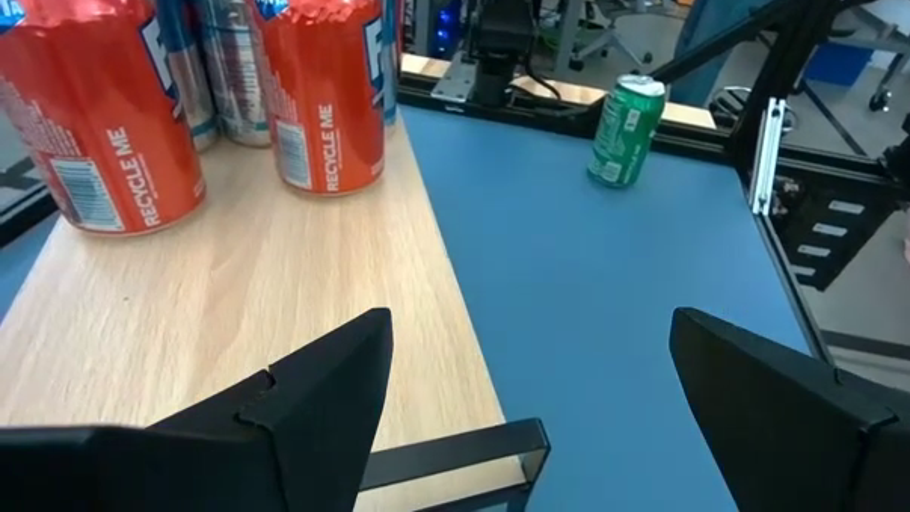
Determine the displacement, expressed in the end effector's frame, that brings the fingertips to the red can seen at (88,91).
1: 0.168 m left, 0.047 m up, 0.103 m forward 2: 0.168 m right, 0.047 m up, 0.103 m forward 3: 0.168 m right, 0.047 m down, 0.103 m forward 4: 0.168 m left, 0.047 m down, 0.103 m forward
1
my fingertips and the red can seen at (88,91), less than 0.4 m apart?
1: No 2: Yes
2
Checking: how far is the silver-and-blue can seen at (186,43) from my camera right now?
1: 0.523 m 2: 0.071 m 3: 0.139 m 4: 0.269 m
4
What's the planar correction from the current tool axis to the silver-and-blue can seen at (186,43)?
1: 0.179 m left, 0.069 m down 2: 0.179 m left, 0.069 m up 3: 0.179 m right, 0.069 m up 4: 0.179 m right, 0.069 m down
2
